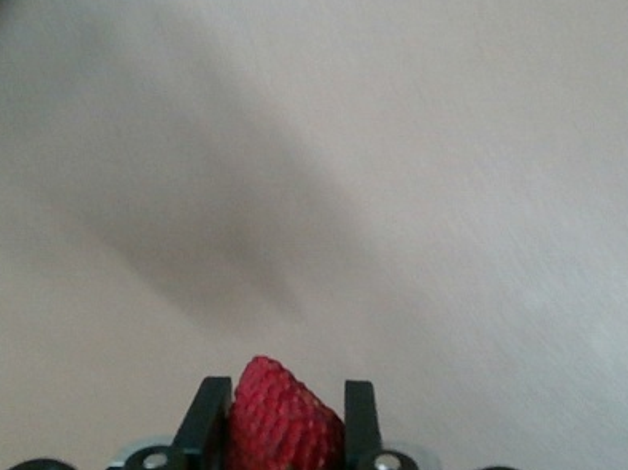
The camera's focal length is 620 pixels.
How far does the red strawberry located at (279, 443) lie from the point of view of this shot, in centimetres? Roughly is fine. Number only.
13

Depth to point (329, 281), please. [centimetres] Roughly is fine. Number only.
21

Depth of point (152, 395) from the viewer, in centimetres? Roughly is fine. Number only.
22

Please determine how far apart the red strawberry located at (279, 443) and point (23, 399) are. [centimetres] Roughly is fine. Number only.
14

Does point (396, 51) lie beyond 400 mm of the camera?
nope

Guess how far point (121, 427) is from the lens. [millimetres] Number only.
228

